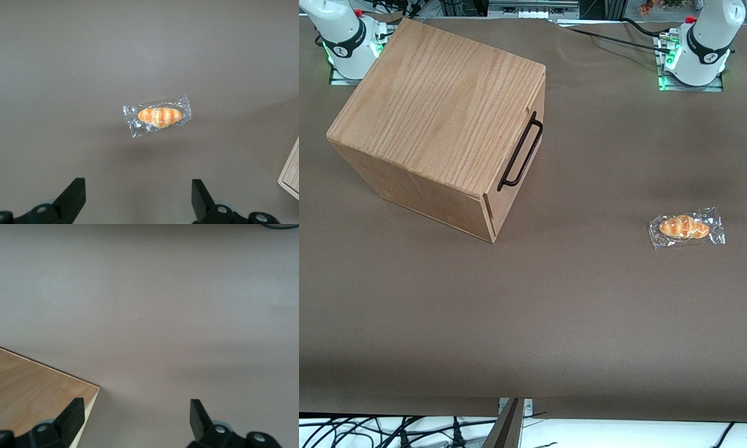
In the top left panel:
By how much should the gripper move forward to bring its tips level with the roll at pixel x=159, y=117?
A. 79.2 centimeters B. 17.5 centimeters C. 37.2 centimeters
C
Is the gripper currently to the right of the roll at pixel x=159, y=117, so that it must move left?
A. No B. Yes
A
